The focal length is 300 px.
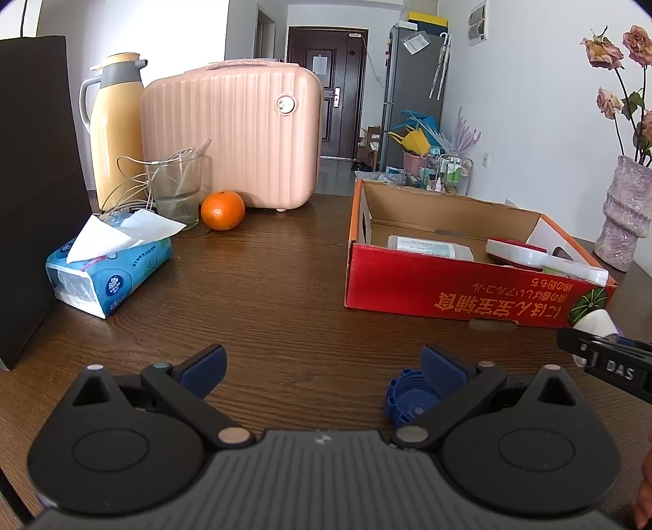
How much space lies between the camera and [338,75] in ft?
12.661

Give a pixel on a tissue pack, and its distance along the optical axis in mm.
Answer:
(108,271), 242 mm

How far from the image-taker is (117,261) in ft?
0.853

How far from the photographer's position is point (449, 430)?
0.199ft

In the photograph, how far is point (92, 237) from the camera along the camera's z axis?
0.720 feet

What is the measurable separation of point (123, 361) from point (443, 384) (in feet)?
0.790

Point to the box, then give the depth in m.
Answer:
(448, 281), 0.259 m

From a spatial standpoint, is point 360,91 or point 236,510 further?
point 360,91

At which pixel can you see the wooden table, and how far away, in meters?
(265,285), 0.319 meters

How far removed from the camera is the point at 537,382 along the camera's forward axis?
7.2 cm

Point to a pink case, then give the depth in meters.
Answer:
[232, 134], 0.413 meters

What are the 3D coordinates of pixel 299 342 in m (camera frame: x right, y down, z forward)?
(-0.021, 0.059, 0.254)

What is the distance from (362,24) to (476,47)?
8.828 ft

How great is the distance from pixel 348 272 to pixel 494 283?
5.47 inches

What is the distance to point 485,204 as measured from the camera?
17.11 inches

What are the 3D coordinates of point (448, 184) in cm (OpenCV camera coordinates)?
(81.0, -57.3, 181.7)

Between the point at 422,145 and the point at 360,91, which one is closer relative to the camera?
the point at 422,145

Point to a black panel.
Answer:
[28,183]

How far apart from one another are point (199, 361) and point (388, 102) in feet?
10.010

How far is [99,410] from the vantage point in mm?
56

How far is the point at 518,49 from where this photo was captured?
3.455ft

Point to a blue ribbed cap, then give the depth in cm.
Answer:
(409, 397), 20.2 cm

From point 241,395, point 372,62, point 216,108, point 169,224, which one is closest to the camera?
point 241,395
